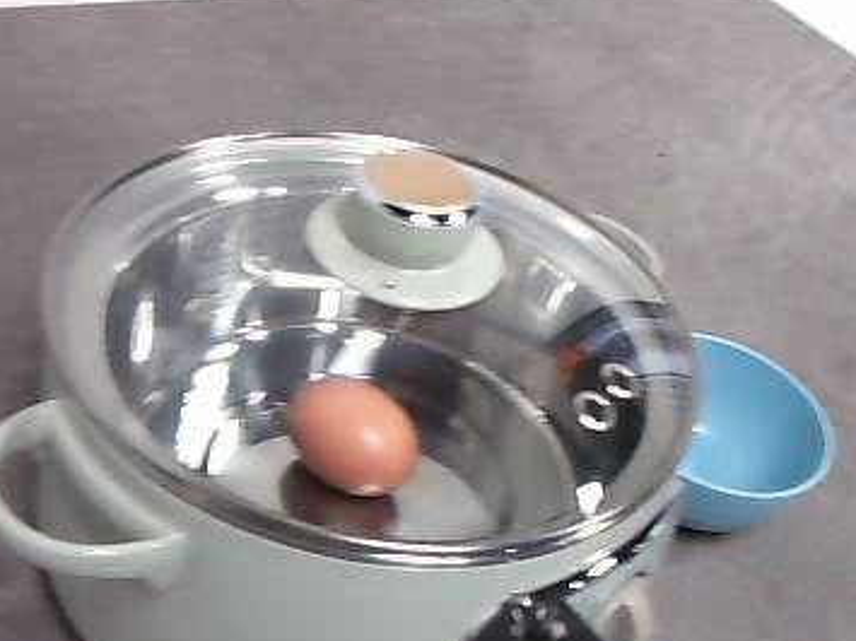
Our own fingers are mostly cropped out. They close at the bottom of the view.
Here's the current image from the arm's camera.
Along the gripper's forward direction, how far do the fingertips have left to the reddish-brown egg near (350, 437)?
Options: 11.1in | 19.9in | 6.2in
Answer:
11.1in
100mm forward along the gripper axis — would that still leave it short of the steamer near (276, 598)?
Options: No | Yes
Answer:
Yes
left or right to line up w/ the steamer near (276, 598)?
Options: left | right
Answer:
left
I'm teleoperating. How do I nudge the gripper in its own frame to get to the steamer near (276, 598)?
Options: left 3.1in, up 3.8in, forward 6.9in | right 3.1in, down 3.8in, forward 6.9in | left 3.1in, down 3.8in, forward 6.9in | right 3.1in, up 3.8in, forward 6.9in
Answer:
left 3.1in, down 3.8in, forward 6.9in
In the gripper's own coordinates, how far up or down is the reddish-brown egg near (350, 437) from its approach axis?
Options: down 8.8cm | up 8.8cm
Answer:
down 8.8cm
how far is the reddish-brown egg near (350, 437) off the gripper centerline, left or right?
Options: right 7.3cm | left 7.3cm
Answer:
left 7.3cm
